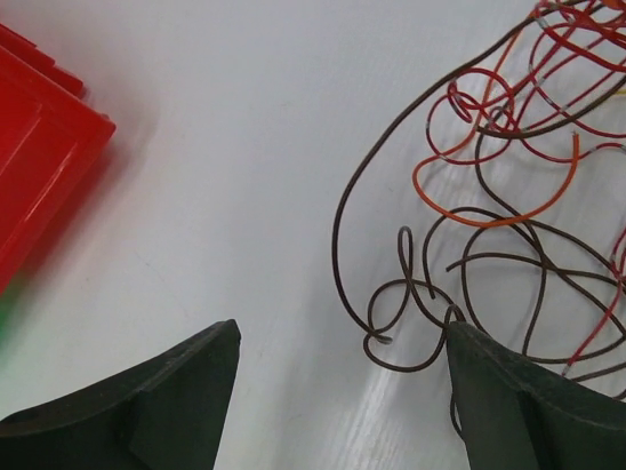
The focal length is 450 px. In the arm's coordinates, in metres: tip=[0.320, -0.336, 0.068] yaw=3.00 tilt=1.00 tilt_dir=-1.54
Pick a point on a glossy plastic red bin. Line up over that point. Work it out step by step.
Glossy plastic red bin: at (48, 137)
Where the gripper would land: (377, 327)
Offset right in the image ≈ -0.137 m
Offset up in the image ≈ 0.084 m
Image right, in the arm's axes = (cos(yaw), sin(yaw)) = (cos(3.00), sin(3.00)) = (-0.990, 0.141)
Image up, in the arm's axes = (-sin(yaw), cos(yaw)) = (-0.141, -0.990)
Move = offset right × image right + offset up × image up = -0.137 × (-0.990, 0.141) + 0.084 × (-0.141, -0.990) = (0.124, -0.102) m
Goal = tip + move = (0.320, -0.336) + (0.124, -0.102) = (0.444, -0.438) m
Length of the move = √(0.124² + (-0.102)²) = 0.161 m
Lined up to begin with (within 0.02 m)? 0.161 ≥ 0.02, so no
